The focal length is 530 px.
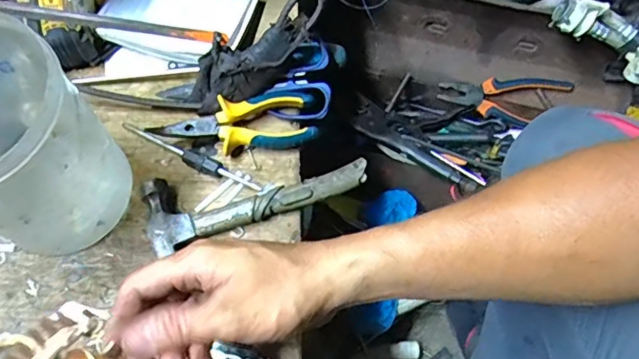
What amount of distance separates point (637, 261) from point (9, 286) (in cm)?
49.4

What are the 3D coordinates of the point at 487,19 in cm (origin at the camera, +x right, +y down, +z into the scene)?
(24.2, -23.1, 76.4)

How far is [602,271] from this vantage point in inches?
12.50

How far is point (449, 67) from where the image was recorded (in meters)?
0.845

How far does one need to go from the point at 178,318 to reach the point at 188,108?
288 mm

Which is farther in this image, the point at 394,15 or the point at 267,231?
the point at 394,15

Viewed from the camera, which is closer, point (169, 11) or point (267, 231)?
point (267, 231)

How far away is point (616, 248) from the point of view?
31.0cm

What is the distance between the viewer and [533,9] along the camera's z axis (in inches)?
28.51

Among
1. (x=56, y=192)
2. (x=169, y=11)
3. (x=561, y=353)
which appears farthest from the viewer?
(x=169, y=11)

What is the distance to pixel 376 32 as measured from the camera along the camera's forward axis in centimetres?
81.9

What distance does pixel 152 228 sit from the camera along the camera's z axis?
476 millimetres

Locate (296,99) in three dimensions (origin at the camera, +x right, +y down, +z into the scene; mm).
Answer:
(-23, -78, 517)

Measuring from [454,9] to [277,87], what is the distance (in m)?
0.365

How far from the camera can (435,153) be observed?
0.750m

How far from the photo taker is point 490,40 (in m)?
0.799

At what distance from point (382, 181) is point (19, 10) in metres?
0.501

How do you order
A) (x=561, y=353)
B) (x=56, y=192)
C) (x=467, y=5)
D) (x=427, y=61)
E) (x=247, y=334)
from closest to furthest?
(x=247, y=334)
(x=56, y=192)
(x=561, y=353)
(x=467, y=5)
(x=427, y=61)

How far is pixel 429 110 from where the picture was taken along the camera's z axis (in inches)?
32.74

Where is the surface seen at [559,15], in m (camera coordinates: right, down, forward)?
(0.311, -0.214, 0.690)

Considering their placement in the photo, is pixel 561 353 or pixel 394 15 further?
pixel 394 15

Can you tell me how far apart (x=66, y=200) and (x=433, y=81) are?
24.39 inches

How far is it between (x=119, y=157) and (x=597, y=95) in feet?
2.196
